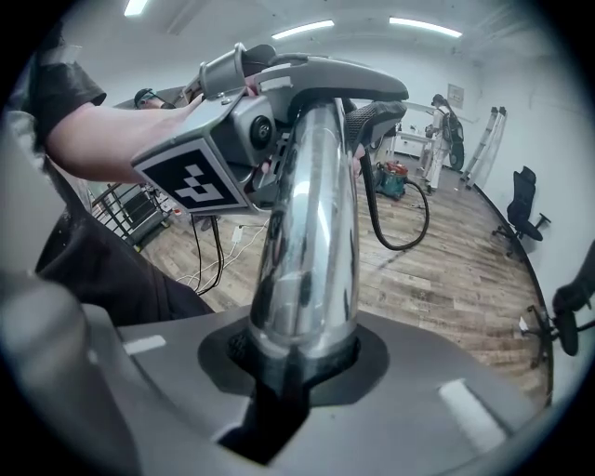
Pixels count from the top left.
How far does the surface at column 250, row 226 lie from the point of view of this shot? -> approx. 156.8 centimetres
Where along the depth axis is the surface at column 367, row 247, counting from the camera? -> approx. 118.5 centimetres
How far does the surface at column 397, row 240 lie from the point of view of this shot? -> approx. 120.0 centimetres
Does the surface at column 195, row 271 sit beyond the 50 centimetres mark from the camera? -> yes
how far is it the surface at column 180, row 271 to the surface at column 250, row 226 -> approx. 90.4 centimetres
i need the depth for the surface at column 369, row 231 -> approx. 132.6 centimetres
